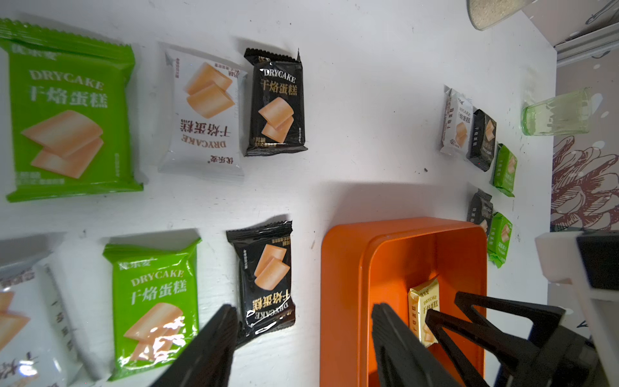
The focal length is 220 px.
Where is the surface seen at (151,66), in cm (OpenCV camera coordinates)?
(-10.2, -7.6, 14.3)

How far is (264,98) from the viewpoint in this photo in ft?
0.532

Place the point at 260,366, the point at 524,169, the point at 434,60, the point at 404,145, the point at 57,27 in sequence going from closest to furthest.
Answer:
the point at 57,27
the point at 260,366
the point at 404,145
the point at 434,60
the point at 524,169

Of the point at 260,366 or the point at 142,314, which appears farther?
the point at 260,366

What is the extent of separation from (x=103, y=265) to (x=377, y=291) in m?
0.239

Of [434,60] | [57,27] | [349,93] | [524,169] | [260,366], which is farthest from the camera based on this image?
[524,169]

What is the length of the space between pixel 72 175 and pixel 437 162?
0.358 metres

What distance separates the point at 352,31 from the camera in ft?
0.739

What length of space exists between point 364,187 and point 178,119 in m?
0.178

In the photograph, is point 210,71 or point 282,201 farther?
point 282,201

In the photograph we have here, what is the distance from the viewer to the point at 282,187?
18.9cm

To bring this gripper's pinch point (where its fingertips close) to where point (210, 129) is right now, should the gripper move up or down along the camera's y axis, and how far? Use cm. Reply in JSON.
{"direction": "up", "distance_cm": 8.9}

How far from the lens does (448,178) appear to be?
31.4 centimetres

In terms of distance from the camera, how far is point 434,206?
0.297 metres

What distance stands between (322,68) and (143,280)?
8.29 inches

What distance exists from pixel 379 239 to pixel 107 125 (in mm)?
187

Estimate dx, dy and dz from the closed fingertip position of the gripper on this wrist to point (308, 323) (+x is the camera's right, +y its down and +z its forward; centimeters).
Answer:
(0.2, 6.7, 10.8)

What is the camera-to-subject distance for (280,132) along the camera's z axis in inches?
6.72

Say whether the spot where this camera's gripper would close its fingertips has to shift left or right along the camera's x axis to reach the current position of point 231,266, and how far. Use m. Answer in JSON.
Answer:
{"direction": "left", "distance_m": 0.058}

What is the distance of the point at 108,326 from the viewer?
0.441 feet

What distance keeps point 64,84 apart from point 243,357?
7.99 inches

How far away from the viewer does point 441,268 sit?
0.284 meters

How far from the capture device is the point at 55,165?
4.41 inches

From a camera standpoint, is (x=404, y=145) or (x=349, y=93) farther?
(x=404, y=145)

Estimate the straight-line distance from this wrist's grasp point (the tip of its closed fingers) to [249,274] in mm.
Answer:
78

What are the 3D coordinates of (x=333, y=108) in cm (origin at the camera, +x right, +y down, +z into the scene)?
(2.7, -7.5, 21.4)

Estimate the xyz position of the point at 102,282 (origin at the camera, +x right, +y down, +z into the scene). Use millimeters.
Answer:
(-125, 54, 133)
